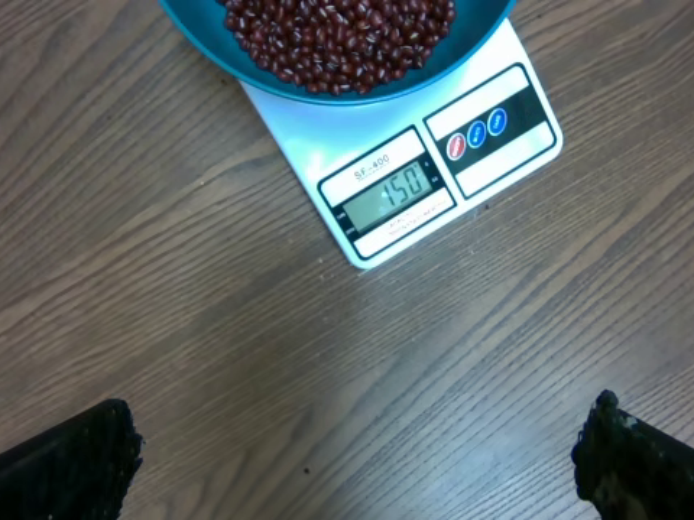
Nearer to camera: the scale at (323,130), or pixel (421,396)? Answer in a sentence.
Looking at the scale at (323,130) and pixel (421,396), the camera sits closer to the scale at (323,130).
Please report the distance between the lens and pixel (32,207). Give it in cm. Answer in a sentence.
Seen from the camera, pixel (32,207) lies at a depth of 29.7 cm.
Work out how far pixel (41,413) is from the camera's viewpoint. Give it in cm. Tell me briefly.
Measured from the camera, pixel (41,413) is 31.0 cm away.
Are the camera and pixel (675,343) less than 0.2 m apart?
no
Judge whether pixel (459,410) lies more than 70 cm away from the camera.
no
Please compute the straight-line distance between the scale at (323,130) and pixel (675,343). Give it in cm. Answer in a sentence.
The 3D distance between the scale at (323,130) and pixel (675,343) comes to 28.1 cm.
